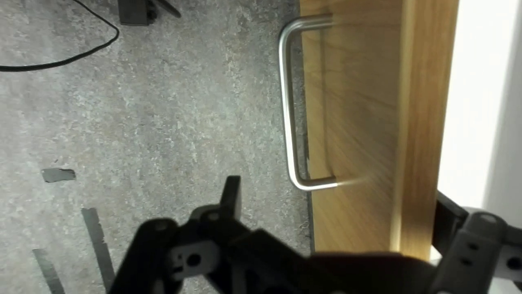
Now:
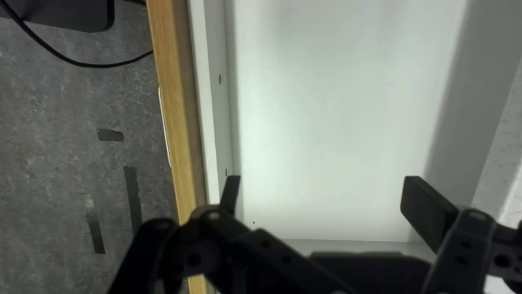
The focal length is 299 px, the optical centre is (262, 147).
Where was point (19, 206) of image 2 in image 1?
out of view
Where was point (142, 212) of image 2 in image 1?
[111, 258]
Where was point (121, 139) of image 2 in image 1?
[73, 178]
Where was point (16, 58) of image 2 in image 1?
out of view
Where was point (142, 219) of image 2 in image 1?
[114, 267]
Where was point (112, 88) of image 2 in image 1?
[52, 119]
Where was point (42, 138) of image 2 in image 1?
out of view
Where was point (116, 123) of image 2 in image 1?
[64, 159]
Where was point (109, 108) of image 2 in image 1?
[52, 142]
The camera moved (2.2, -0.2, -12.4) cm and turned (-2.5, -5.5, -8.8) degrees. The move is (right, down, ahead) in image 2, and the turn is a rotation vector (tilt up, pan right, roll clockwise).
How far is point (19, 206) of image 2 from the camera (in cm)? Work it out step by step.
In image 1: out of view, so can't triangulate
Estimated depth: about 126.8 cm
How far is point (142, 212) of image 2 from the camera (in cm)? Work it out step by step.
In image 1: (111, 258)
Lens distortion: small
Without the rotation = (111, 258) rotated by (2.5, 5.5, 8.8) degrees = (134, 218)
Disparity in x = 134 - 142 = -8 px, too small to triangulate
Estimated depth: about 124.4 cm
